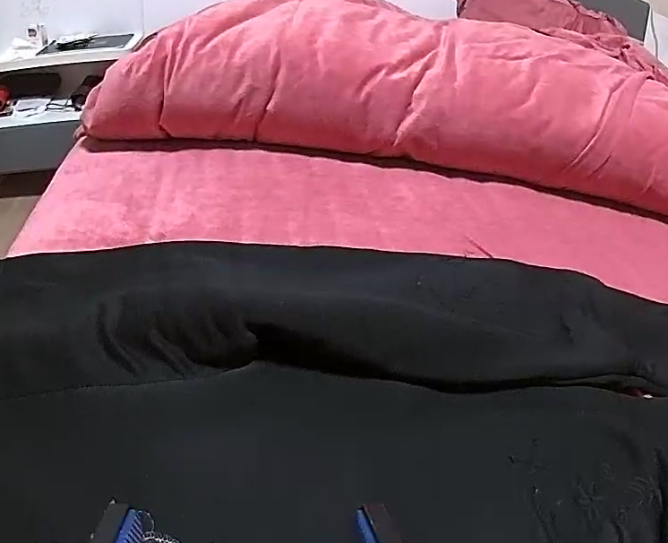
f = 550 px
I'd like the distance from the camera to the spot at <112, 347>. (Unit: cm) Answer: Roughly 36.0 centimetres.
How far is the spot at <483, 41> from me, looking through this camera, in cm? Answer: 78.9 centimetres, roughly.
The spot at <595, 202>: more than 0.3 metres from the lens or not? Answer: Yes.
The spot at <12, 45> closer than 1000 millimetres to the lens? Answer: No.
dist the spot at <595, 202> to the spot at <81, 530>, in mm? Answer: About 811 millimetres apart.
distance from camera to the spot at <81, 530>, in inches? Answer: Around 10.4 inches.
